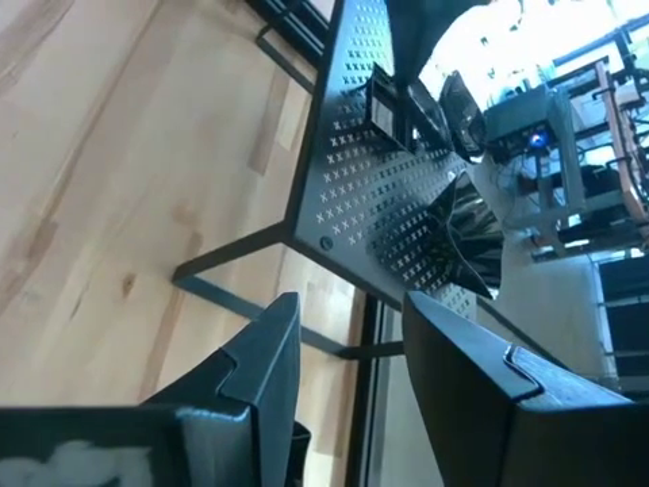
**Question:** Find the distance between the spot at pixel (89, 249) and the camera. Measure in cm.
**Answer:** 32.0 cm

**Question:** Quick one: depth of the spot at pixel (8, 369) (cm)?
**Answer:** 26.8 cm

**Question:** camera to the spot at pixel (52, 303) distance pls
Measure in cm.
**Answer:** 29.3 cm

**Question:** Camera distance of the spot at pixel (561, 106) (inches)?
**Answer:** 129.1 in

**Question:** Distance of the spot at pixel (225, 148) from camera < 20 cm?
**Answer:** nope

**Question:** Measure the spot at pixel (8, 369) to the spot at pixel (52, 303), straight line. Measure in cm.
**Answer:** 4.7 cm

